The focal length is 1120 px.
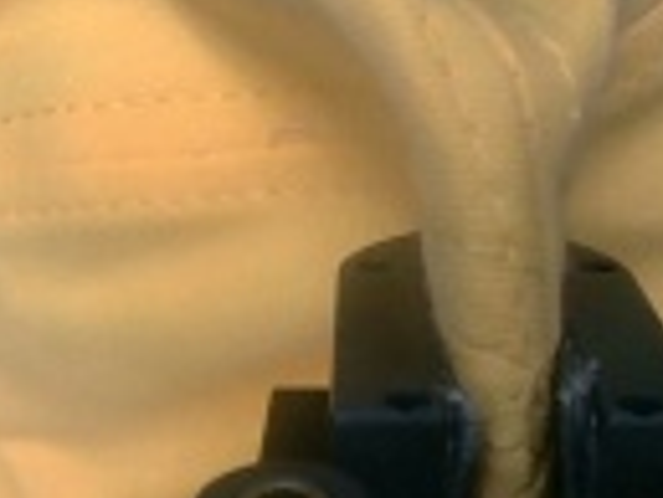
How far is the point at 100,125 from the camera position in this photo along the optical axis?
13.8cm

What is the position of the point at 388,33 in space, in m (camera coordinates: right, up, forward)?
(0.005, 0.017, 0.089)

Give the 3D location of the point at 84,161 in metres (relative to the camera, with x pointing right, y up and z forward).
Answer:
(-0.030, 0.011, 0.140)

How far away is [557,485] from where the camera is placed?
85 millimetres

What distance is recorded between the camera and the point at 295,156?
0.13 metres

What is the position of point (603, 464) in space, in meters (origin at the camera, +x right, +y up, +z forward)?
(0.019, -0.015, 0.077)

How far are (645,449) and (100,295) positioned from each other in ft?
0.28

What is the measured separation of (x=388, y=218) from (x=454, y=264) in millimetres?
39

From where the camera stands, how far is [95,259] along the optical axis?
0.14 m

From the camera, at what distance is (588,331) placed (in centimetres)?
9.0

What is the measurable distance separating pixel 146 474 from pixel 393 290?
6.6 cm

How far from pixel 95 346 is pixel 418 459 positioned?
0.08 meters

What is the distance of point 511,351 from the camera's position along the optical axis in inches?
3.43

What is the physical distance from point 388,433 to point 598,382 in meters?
0.02

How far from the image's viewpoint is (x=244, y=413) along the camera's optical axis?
14.0 cm

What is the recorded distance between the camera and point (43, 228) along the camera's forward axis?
5.75 inches

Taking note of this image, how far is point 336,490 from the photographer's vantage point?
2.86 inches
